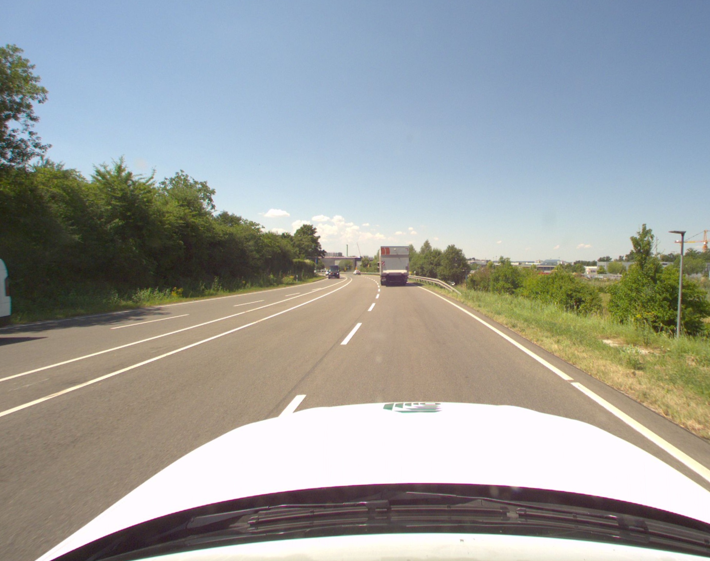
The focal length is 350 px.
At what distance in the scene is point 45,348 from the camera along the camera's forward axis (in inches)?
334

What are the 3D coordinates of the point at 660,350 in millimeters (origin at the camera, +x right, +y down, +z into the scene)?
(5364, 1229, 5492)

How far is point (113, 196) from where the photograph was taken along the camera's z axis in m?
22.9

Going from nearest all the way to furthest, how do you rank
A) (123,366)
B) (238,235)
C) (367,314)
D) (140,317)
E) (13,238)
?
(123,366) → (367,314) → (140,317) → (13,238) → (238,235)

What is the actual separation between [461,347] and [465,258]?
64727 millimetres

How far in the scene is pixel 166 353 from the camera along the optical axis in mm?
7482

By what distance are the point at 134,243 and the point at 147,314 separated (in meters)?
10.5

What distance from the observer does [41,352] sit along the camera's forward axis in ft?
26.9

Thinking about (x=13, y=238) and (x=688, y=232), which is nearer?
(x=688, y=232)

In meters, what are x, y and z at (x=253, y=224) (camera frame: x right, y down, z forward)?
(-10.74, -6.16, 40.98)

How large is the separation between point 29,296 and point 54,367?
483 centimetres

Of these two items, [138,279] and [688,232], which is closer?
[688,232]

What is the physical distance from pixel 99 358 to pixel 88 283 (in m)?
17.9

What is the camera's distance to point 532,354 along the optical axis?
600 cm

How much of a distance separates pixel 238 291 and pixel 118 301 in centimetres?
899

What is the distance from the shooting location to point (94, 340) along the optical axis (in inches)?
363

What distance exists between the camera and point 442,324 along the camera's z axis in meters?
9.70

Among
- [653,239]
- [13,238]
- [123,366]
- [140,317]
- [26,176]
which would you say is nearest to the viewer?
[123,366]

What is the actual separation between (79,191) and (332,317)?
1540cm

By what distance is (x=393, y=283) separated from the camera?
31.0 metres

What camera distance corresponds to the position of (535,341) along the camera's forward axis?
6957 millimetres

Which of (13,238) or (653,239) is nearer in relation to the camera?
(653,239)

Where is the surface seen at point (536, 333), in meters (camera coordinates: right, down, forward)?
(4.22, 1.22, 7.67)
